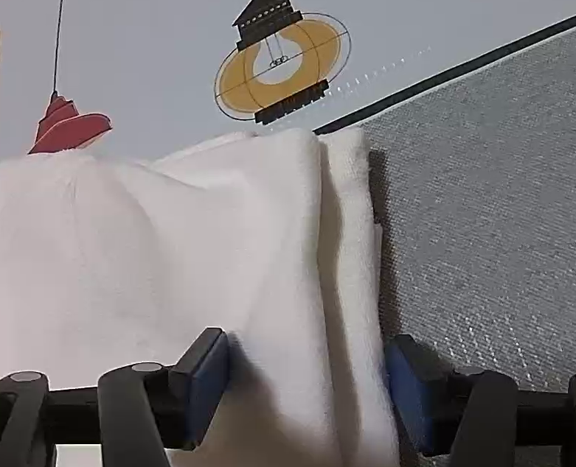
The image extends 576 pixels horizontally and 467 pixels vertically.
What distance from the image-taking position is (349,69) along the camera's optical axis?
0.22 meters

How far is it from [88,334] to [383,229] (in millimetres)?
109

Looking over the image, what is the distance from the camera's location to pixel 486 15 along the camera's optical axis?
20.4 centimetres

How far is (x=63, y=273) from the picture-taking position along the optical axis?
0.625 ft

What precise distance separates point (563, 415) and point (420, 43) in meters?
0.17

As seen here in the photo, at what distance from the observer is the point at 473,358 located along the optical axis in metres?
0.17

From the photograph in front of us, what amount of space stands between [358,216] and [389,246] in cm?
2.8

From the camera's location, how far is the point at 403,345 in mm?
125

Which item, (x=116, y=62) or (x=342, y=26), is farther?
(x=116, y=62)

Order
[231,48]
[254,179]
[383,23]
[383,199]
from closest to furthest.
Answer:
[254,179]
[383,199]
[383,23]
[231,48]

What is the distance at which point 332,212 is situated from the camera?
0.545 ft

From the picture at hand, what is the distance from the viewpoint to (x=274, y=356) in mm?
151

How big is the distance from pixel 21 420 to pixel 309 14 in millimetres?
218

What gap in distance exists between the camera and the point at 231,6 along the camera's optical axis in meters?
0.27

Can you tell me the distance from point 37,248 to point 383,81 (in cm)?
15.1

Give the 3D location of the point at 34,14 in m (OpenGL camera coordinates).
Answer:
(-0.193, 0.164, -0.364)

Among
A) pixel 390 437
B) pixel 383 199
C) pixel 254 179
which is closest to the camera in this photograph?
pixel 390 437

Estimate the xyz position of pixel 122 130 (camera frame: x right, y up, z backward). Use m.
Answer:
(-0.084, 0.052, -0.269)

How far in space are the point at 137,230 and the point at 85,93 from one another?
0.501 ft

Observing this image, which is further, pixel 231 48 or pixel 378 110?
pixel 231 48

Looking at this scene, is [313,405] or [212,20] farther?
[212,20]

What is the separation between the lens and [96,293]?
18.2 cm

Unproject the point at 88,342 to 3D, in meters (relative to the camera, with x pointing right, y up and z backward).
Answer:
(-0.069, -0.038, -0.180)
